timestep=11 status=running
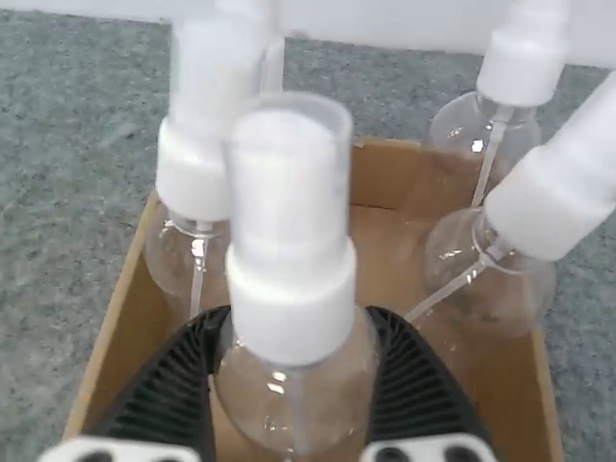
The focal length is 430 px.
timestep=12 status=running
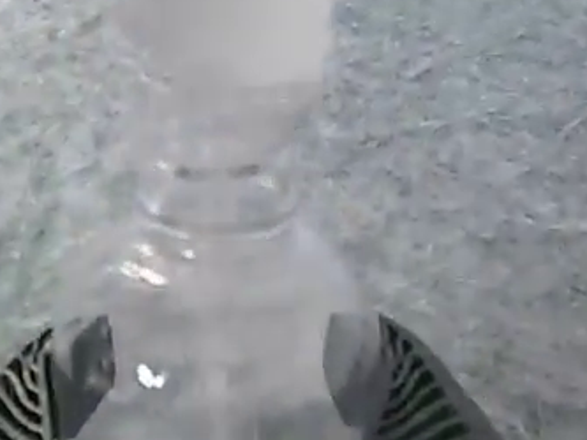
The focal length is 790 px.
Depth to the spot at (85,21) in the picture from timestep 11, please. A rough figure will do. 36cm
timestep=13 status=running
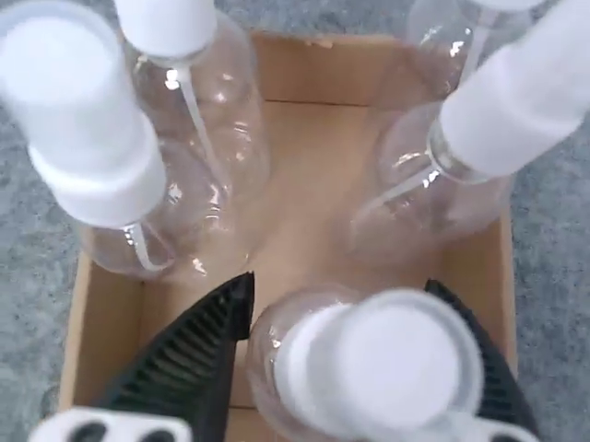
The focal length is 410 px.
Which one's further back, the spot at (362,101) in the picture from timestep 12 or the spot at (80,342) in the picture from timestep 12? the spot at (362,101) in the picture from timestep 12
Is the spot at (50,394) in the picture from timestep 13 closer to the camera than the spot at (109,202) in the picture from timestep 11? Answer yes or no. yes
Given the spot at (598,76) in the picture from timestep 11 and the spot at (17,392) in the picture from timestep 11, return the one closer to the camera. the spot at (17,392) in the picture from timestep 11
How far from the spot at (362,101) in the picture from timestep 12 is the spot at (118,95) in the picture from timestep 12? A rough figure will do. 9cm
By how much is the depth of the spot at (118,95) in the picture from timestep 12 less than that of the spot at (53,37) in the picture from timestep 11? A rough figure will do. 6cm
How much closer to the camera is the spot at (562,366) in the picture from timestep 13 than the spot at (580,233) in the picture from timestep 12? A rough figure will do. 8cm
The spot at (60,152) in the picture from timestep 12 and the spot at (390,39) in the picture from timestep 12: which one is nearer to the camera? the spot at (60,152) in the picture from timestep 12
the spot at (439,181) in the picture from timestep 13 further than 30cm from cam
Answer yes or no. no
